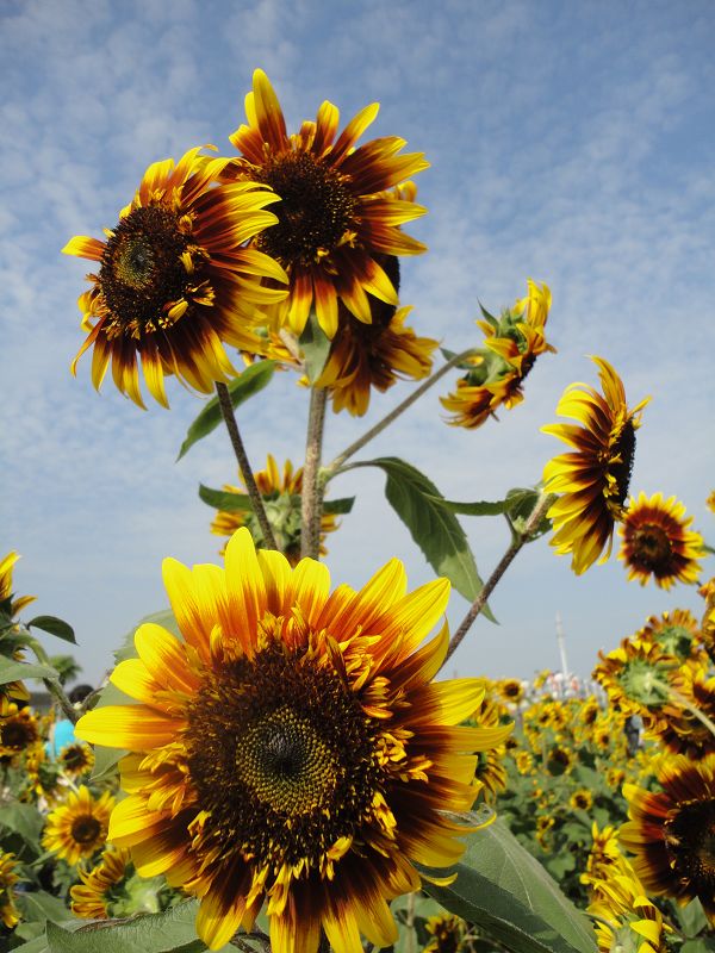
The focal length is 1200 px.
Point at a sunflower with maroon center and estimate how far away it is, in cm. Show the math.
Pixel: (328, 207)
Edge pixels: (259, 69), (364, 322)
Apparent span = √((364 − 259)² + (322 − 69)²) = 274 px
Physical span ≈ 14.5 cm
Distance = focal length × physical span ÷ apparent span = 1200 × 14.5 ÷ 274 = 63.5 cm
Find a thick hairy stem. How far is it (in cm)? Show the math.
Pixel: (244, 463)
Edge pixels: (217, 381), (272, 548)
Apparent span = √((272 − 217)² + (548 − 381)²) = 176 px
Physical span ≈ 8.7 cm
Distance = focal length × physical span ÷ apparent span = 1200 × 8.7 ÷ 176 = 59.3 cm
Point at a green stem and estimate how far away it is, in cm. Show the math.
Pixel: (499, 571)
Edge pixels: (442, 666), (549, 493)
Apparent span = √((549 − 442)² + (666 − 493)²) = 203 px
Physical span ≈ 10.9 cm
Distance = focal length × physical span ÷ apparent span = 1200 × 10.9 ÷ 203 = 64.4 cm
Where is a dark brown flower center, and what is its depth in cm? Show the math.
Pixel: (280, 759)
Edge pixels: (266, 649), (292, 861)
Apparent span = √((292 − 266)² + (861 − 649)²) = 214 px
Physical span ≈ 8.5 cm
Distance = focal length × physical span ÷ apparent span = 1200 × 8.5 ÷ 214 = 47.7 cm
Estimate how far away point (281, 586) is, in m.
0.491
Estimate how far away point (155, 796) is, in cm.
46.9
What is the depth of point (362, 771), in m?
0.477
